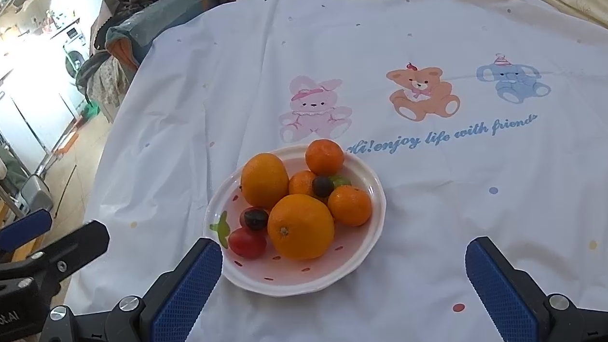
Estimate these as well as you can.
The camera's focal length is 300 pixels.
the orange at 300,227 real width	6.2 cm
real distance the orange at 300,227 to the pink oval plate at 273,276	6.1 cm
